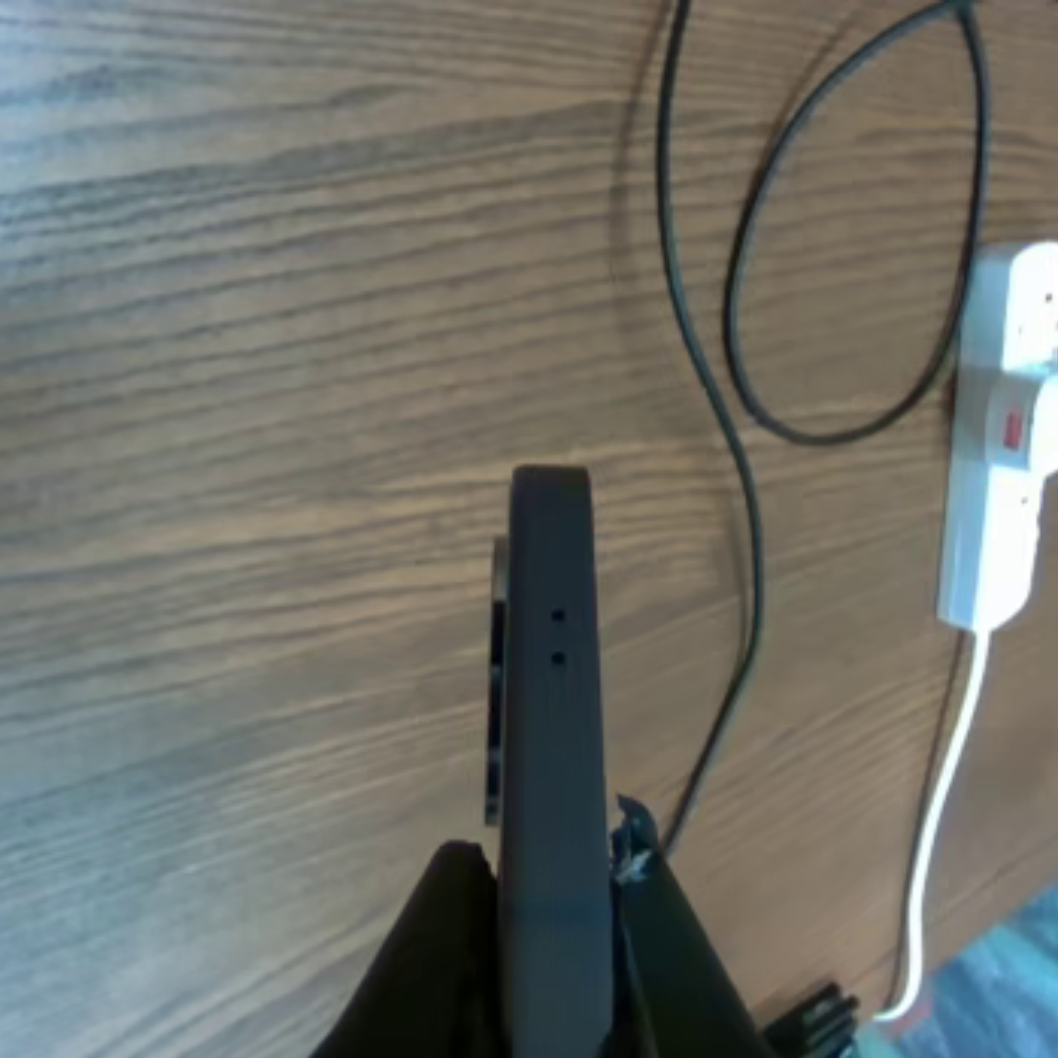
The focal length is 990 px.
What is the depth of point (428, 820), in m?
0.372
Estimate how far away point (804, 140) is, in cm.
39.0
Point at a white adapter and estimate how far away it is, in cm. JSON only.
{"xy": [1035, 404], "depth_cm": 45.8}
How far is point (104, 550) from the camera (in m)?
0.273
